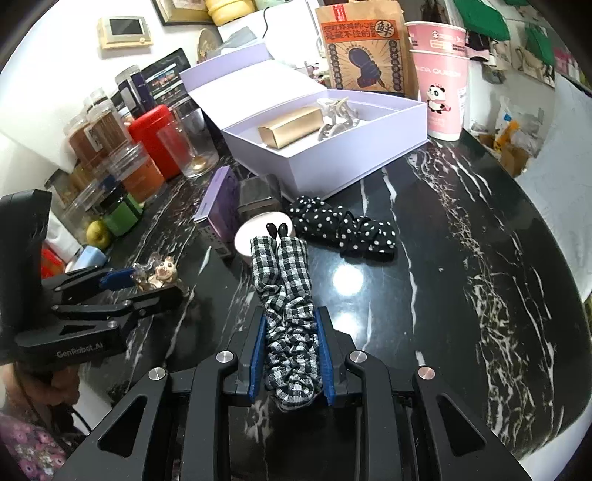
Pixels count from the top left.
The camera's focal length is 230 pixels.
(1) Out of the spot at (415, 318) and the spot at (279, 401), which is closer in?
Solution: the spot at (279, 401)
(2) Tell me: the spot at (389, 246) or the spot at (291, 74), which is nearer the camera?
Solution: the spot at (389, 246)
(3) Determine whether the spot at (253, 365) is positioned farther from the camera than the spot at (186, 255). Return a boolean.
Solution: false
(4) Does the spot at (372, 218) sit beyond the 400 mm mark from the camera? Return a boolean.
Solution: false
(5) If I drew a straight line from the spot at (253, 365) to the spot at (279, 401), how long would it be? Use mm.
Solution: 29 mm
